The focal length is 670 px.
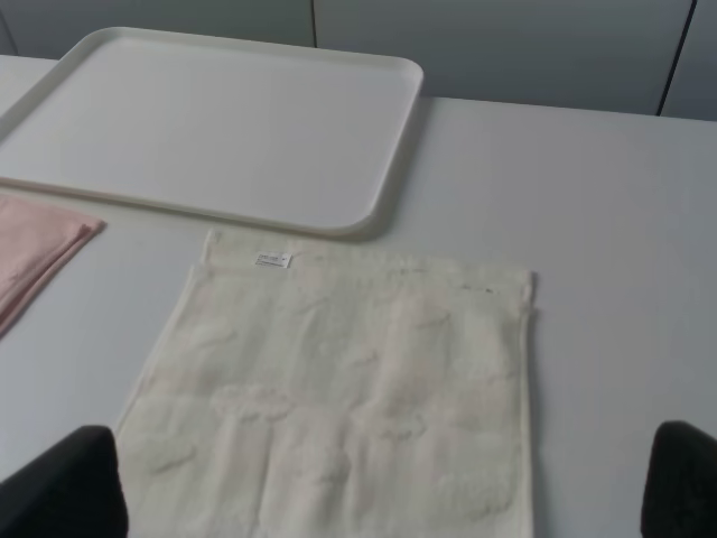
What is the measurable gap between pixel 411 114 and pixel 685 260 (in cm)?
25.7

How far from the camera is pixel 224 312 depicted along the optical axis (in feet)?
1.51

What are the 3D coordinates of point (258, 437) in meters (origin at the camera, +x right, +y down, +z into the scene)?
(-0.057, 0.095, 0.391)

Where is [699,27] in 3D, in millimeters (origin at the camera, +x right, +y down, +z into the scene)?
(326, -234, 648)

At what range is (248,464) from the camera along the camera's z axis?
14.93 inches

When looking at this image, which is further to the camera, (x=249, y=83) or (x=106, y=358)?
(x=249, y=83)

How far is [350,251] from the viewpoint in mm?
496

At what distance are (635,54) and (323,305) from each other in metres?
0.44

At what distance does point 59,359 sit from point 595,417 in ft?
1.10

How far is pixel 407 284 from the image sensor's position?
0.47 meters

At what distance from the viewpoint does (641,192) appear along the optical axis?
1.730 feet

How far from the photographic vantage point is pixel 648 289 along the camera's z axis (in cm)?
46.0

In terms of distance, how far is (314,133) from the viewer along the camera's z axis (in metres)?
0.60

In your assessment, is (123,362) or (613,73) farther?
(613,73)

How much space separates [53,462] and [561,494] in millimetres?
323

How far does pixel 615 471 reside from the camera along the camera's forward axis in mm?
373

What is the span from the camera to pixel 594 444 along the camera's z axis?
1.261ft

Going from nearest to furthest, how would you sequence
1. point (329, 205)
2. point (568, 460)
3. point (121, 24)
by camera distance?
point (568, 460), point (329, 205), point (121, 24)

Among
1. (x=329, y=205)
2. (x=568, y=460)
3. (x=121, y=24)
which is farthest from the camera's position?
(x=121, y=24)

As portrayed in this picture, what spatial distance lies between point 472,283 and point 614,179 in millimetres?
162

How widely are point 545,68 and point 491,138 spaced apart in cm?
18.0

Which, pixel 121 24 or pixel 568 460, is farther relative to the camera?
pixel 121 24

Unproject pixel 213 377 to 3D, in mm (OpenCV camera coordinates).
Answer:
(-89, 65, 422)
